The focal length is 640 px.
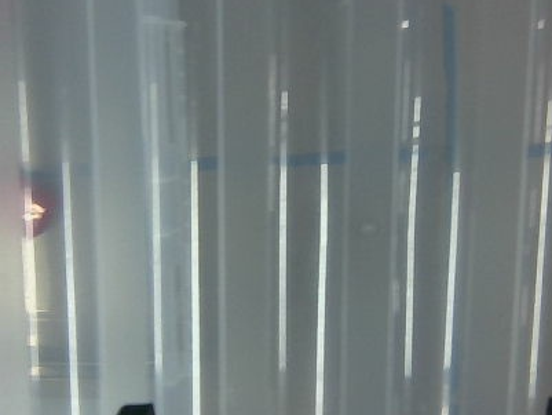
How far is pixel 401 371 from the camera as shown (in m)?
0.51

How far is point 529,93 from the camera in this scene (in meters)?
0.47

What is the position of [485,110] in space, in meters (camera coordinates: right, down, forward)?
(0.159, -0.073, 0.475)

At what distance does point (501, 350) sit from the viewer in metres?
0.51

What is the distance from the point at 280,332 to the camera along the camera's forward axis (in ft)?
1.67

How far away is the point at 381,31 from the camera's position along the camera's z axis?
0.47 meters

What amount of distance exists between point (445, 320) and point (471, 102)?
6.79 inches

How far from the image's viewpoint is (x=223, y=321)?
0.51 metres

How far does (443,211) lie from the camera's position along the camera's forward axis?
1.605ft

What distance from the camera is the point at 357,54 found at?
0.47m

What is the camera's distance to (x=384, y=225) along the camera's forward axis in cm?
49.2

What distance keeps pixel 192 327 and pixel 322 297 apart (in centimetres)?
10.6

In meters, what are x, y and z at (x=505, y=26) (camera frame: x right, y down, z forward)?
(0.172, -0.135, 0.463)

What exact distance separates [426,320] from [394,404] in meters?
0.07

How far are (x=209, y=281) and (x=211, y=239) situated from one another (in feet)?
0.11

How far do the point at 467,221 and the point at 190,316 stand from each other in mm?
229

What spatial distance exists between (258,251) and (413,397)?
0.17 metres

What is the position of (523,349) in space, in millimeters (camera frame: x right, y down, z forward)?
(199, 114, 507)
